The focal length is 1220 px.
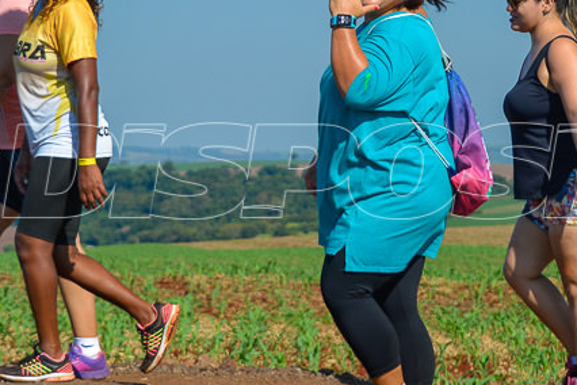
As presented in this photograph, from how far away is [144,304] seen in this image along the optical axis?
6493 millimetres

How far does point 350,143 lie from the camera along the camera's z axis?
4605 millimetres

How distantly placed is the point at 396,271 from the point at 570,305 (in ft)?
5.30

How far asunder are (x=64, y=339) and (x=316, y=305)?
3.06m

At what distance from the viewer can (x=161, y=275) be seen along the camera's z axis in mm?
14002

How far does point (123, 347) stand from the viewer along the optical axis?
846cm

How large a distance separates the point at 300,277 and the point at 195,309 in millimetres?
3128

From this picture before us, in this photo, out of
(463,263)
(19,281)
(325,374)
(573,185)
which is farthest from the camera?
(463,263)

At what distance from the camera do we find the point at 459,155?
4834mm

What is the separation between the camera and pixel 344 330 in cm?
465

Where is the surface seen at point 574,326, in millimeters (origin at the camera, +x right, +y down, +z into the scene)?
(1372, 639, 5818)

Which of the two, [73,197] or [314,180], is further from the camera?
[73,197]

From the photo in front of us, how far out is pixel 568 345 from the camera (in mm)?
6002

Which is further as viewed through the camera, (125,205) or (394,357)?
(125,205)

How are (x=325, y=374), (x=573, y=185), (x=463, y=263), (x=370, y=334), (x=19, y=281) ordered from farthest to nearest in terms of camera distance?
(x=463, y=263) > (x=19, y=281) > (x=325, y=374) > (x=573, y=185) > (x=370, y=334)

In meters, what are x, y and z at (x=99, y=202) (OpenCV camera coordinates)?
(-0.90, 0.05, 5.91)

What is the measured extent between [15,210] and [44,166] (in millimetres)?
536

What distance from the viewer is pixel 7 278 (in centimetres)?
1423

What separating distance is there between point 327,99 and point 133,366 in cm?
317

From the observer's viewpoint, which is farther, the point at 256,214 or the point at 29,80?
the point at 256,214

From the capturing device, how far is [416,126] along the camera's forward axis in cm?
460

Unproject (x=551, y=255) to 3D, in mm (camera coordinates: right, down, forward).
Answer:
(1277, 306, 5872)

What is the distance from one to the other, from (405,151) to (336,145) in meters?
0.27
